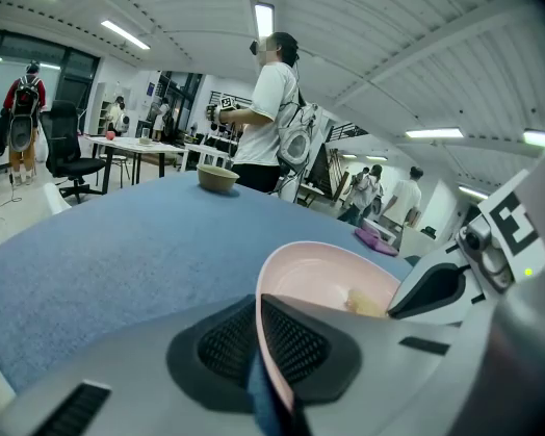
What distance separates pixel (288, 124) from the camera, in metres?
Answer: 0.71
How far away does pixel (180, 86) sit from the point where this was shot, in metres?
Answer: 3.42
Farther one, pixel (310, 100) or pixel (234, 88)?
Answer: pixel (234, 88)
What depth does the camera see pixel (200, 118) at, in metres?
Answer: 3.78
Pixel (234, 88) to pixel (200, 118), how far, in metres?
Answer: 1.29
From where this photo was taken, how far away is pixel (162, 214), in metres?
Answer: 0.20
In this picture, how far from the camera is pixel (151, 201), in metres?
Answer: 0.21
